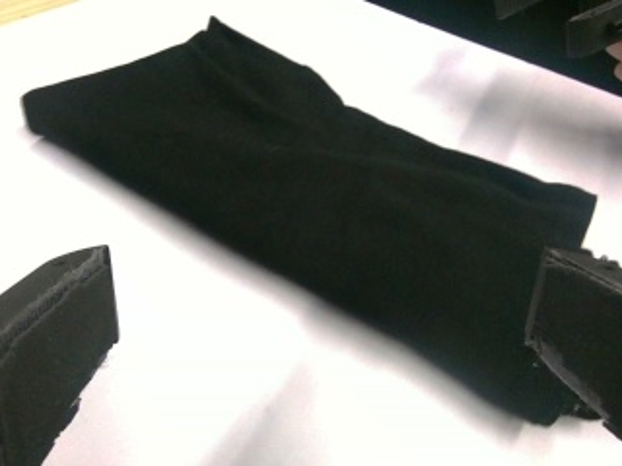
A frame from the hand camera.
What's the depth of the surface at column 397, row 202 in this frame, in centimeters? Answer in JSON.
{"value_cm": 26.7}
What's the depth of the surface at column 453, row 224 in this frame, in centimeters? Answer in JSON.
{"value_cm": 26.6}
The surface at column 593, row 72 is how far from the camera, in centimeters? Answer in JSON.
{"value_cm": 47.9}
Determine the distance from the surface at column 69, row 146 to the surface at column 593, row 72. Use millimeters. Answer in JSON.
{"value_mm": 526}
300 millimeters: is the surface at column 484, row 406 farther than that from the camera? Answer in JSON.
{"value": false}
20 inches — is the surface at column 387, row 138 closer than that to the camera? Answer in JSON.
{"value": true}
